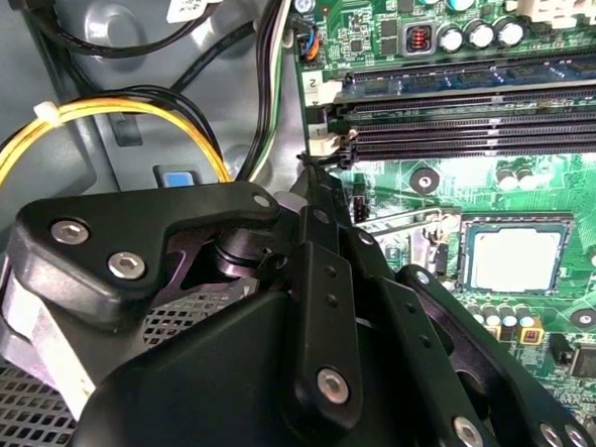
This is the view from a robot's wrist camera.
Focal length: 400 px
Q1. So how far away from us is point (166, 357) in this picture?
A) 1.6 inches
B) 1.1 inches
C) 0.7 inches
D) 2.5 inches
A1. D

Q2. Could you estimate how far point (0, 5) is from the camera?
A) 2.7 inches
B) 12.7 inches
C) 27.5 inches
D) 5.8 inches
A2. D

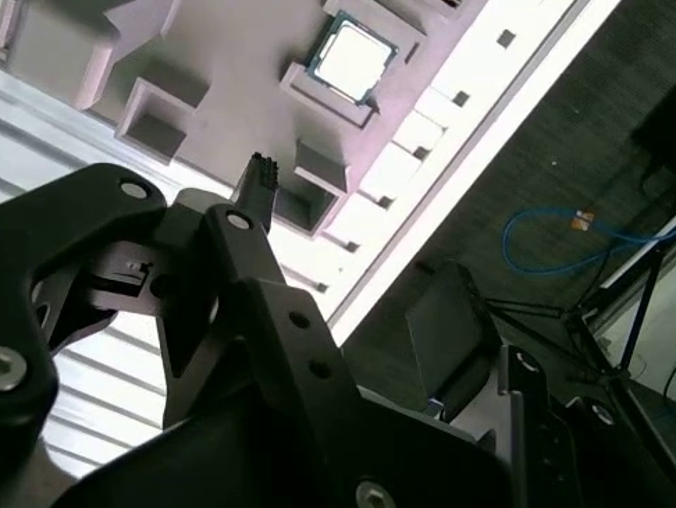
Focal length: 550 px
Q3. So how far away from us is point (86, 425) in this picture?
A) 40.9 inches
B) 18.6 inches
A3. B

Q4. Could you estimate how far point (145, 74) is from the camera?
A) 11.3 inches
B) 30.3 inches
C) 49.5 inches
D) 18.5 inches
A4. A

